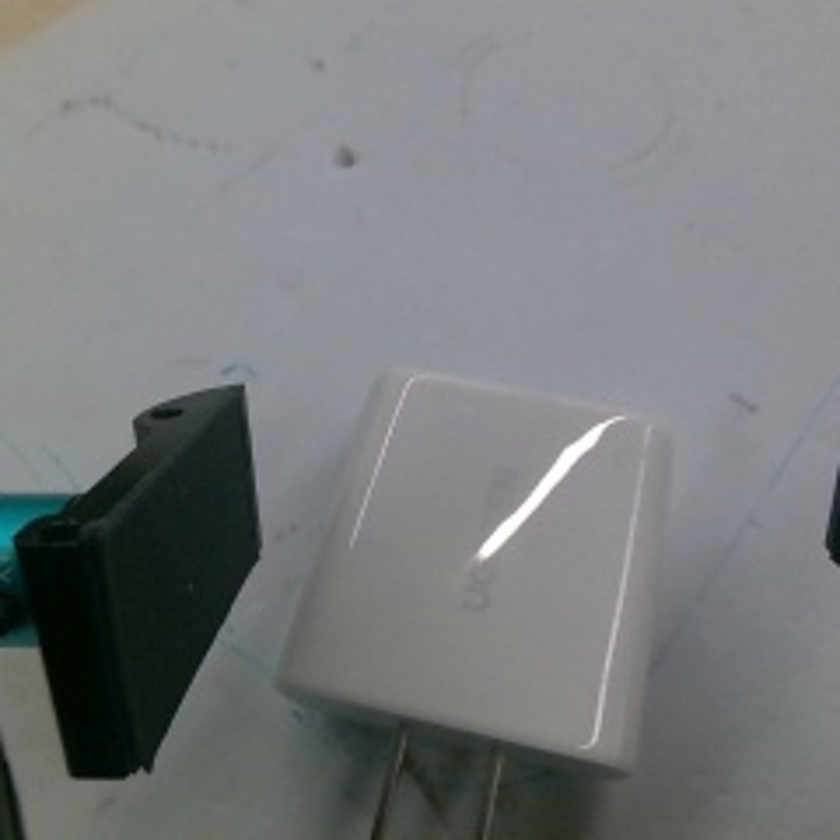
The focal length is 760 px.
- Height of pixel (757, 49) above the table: 0.0 cm.
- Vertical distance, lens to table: 12.6 cm.
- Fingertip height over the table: 2.2 cm.
